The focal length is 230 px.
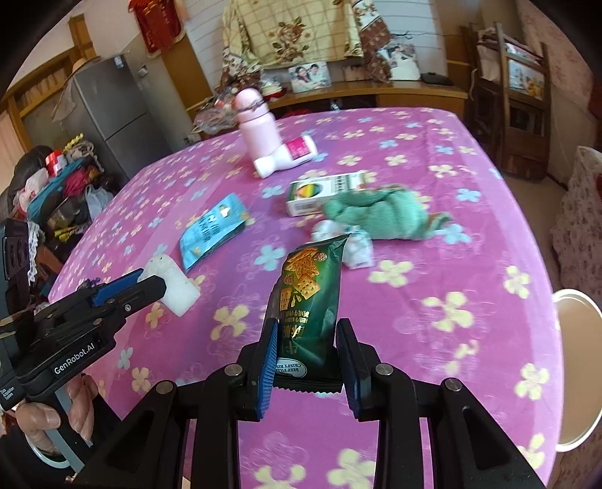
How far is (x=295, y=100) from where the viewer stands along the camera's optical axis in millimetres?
1135

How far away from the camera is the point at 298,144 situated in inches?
14.43

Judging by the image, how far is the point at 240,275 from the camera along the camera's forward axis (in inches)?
10.58

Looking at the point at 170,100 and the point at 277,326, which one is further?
the point at 170,100

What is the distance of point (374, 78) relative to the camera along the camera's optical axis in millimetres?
1000

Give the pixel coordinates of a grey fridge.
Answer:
[113,113]

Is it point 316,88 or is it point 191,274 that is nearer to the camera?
point 191,274

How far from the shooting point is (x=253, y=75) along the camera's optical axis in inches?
43.53

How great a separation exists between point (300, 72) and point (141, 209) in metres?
1.30

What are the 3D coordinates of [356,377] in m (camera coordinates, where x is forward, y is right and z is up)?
(0.072, 0.018, -0.038)

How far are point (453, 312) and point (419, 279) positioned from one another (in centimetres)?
4.8

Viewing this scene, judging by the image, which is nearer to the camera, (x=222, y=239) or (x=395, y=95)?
(x=222, y=239)

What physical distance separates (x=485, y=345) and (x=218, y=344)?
0.26 meters

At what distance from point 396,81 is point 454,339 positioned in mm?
1551

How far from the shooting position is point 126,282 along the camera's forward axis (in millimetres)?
157

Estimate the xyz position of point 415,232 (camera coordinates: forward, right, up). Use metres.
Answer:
(0.212, 0.112, 0.035)

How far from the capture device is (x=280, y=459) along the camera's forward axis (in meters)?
0.14

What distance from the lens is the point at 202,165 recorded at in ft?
1.92
